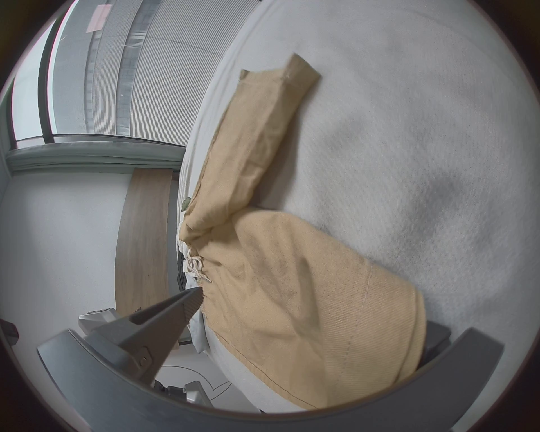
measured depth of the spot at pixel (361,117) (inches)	2.5
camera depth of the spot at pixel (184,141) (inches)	44.7
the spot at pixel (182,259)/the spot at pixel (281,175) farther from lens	spot at pixel (182,259)
